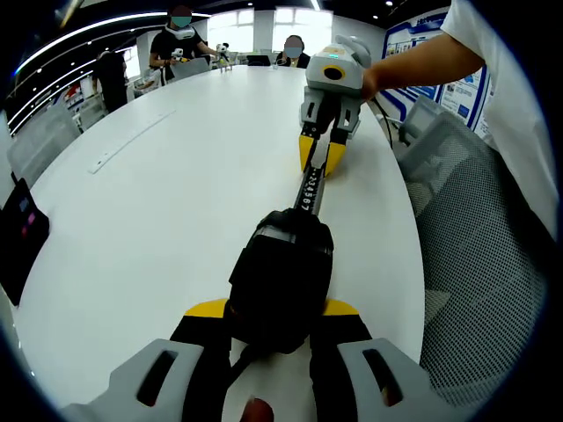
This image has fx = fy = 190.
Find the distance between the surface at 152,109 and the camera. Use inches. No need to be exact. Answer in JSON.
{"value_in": 19}
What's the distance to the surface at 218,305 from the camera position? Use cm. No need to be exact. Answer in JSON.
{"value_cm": 9}
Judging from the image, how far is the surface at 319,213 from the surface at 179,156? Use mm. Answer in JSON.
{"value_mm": 237}
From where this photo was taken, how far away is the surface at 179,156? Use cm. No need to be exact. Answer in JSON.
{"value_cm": 27}
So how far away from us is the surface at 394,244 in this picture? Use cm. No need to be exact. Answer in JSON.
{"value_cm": 18}
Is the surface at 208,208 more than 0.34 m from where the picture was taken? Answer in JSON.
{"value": false}
